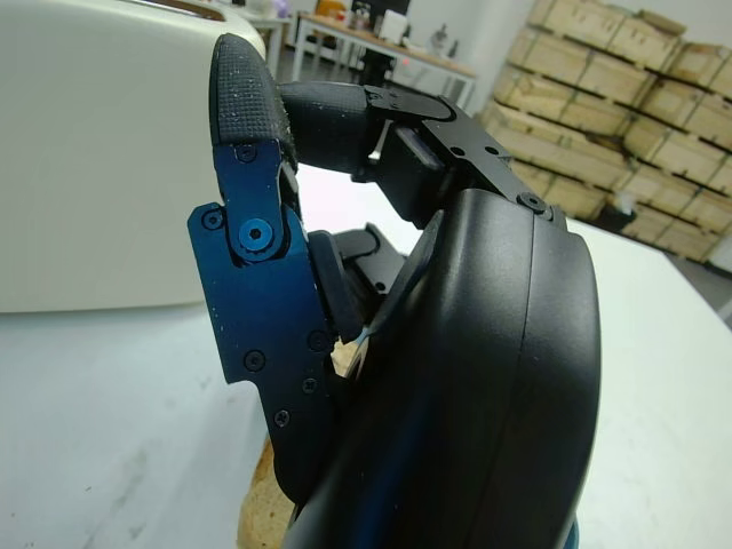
Prompt: I'd like the distance from the camera to the surface at column 170, row 275. (Unit: centimeters)
Response: 21.5 centimeters

Prompt: Say the depth of the surface at column 165, row 146. (Unit: centimeters)
Response: 16.6 centimeters

Prompt: Seen from the camera, which is farther off, the surface at column 152, row 280 or the surface at column 85, row 456?
Response: The surface at column 152, row 280

Prompt: What is the depth value of the surface at column 253, row 462? (Unit: centimeters)
Response: 17.9 centimeters

Prompt: Is the surface at column 223, row 279 further away from the camera than the surface at column 231, row 516? True or false?
Response: False

Prompt: Estimate how far the surface at column 170, row 275 lies from the surface at column 152, row 280 in the physical scene. (Unit: centimeters)
Response: 1.1 centimeters

